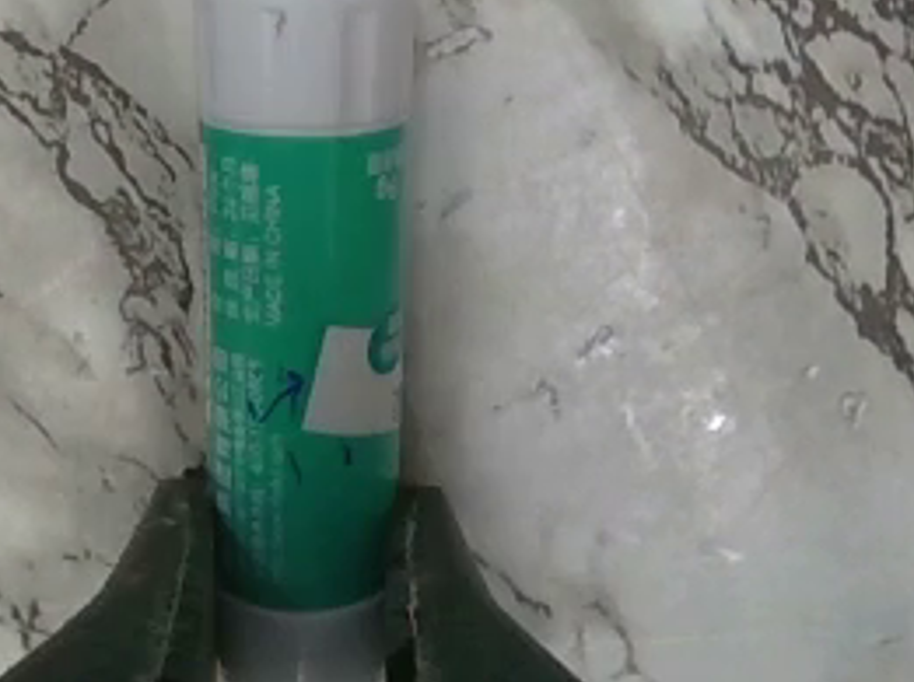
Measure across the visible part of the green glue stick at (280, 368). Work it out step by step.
True size: about 1.8 cm
Edge pixels: (208, 368), (400, 368)
Size in pixels = 400 - 208 = 192 px
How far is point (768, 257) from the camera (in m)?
0.145
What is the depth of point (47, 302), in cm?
14.5
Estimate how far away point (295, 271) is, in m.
0.123
